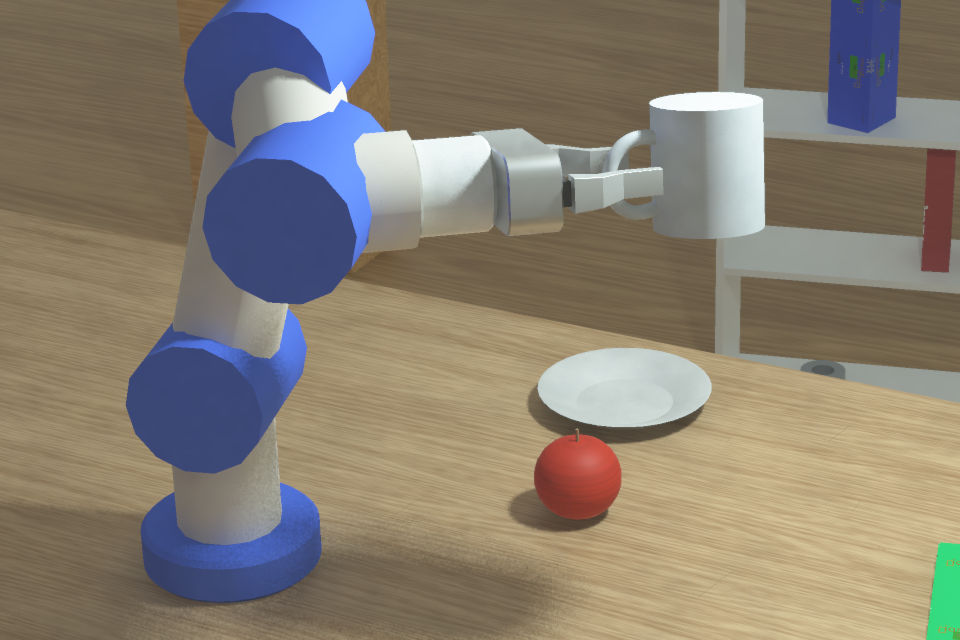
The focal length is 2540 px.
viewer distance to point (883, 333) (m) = 3.72
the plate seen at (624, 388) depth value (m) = 2.13
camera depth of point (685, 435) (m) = 2.06
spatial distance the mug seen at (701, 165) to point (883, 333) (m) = 2.10
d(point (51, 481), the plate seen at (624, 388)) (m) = 0.48
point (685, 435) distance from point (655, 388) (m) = 0.08
